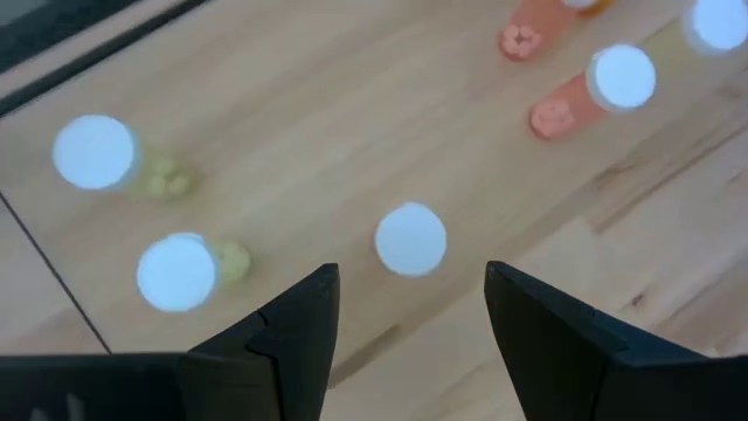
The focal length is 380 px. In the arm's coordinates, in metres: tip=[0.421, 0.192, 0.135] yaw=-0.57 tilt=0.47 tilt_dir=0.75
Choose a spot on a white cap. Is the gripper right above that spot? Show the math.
White cap: pixel (410, 239)
Spot straight below the gripper: (398, 275)
Gap right in the picture ≈ 0.005 m
Gap up in the picture ≈ 0.013 m
Picture right, in the arm's axes = (cos(yaw), sin(yaw)) = (cos(-0.57), sin(-0.57)) = (0.842, -0.540)
Picture up, in the arm's axes = (-sin(yaw), cos(yaw)) = (0.540, 0.842)
Move = gap right × picture right + gap up × picture up = 0.005 × (0.842, -0.540) + 0.013 × (0.540, 0.842) = (0.011, 0.008) m
Target = tip + move = (0.421, 0.192) + (0.011, 0.008) = (0.432, 0.200) m
Length of the move = √(0.011² + 0.008²) = 0.014 m
Lined up (within 0.02 m)? 0.014 < 0.02, so yes
